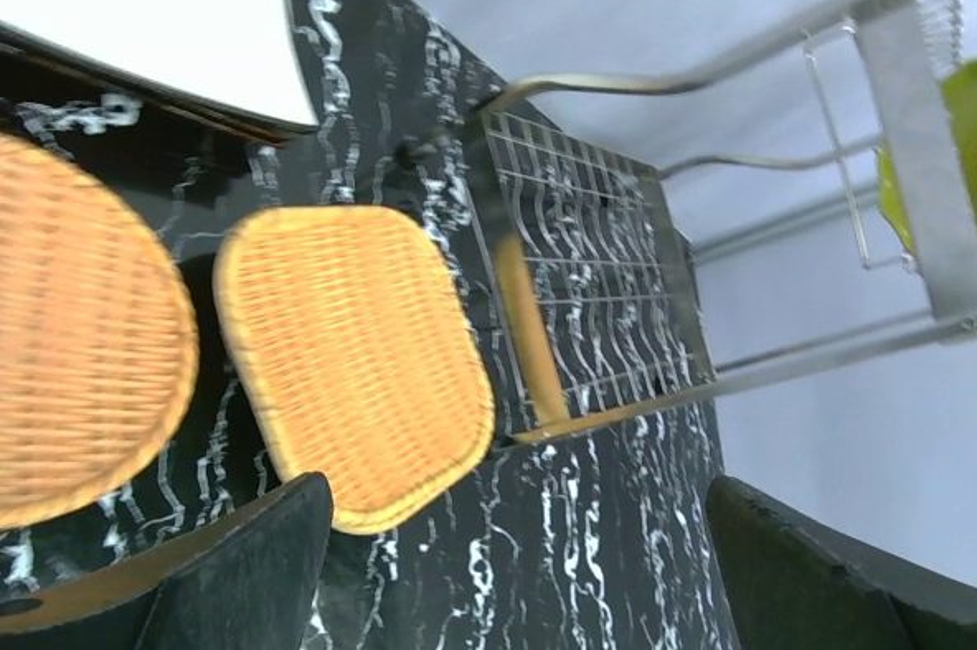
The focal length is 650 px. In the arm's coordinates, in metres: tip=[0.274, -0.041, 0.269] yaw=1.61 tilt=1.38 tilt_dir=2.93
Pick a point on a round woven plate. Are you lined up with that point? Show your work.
Round woven plate: pixel (96, 314)
Spot straight below the gripper: (84, 561)
Offset right in the picture: about -0.030 m
Offset up in the picture: about 0.111 m
Picture right, in the arm's axes = (cos(yaw), sin(yaw)) = (cos(1.61), sin(1.61)) = (-0.039, 0.999)
Picture up, in the arm's axes = (-sin(yaw), cos(yaw)) = (-0.999, -0.039)
Move = offset right * picture right + offset up * picture up = -0.030 * (-0.039, 0.999) + 0.111 * (-0.999, -0.039) = (-0.110, -0.034) m
Target = tip + move = (0.274, -0.041) + (-0.110, -0.034) = (0.164, -0.075) m
Length of the move = sqrt((-0.110)^2 + (-0.034)^2) = 0.115 m
Lined up (within 0.02 m)? 0.115 >= 0.02, so no
